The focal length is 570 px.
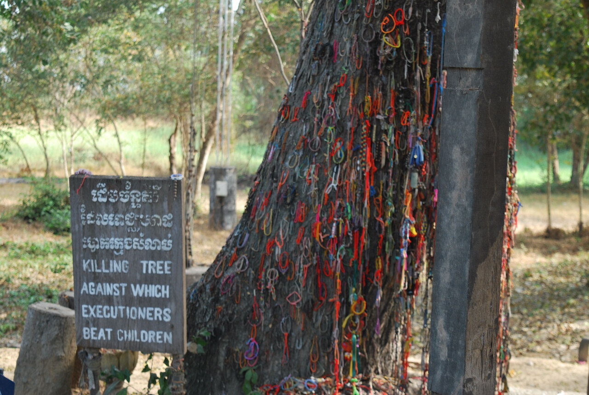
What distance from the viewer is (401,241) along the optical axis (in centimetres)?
362

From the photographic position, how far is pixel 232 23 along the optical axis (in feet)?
30.1

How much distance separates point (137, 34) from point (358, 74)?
10528 mm

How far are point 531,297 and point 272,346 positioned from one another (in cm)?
685

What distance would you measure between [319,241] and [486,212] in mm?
1550

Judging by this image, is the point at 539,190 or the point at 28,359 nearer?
the point at 28,359

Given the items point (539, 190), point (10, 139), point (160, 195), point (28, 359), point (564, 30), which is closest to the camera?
point (160, 195)

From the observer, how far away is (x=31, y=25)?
7.08 m

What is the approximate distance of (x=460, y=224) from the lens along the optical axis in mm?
2203

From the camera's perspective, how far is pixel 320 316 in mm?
3684

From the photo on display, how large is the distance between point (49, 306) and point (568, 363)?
5139 millimetres

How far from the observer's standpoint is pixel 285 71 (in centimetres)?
1515

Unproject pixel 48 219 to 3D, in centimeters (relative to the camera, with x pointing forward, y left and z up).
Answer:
(1221, 527, -47)

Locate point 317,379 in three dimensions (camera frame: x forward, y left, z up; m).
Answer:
(3.65, -0.15, -1.16)

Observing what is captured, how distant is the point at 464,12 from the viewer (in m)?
2.15

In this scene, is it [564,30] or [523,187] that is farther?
[523,187]

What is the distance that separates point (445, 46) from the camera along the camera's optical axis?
7.21 feet

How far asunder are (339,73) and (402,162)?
2.31 feet

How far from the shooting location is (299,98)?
3.86 metres

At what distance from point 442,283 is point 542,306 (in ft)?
24.1

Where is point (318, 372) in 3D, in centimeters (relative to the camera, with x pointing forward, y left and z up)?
(370, -16, -113)

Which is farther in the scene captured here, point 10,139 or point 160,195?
point 10,139

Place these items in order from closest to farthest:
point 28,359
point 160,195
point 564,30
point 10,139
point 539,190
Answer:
point 160,195
point 28,359
point 564,30
point 10,139
point 539,190
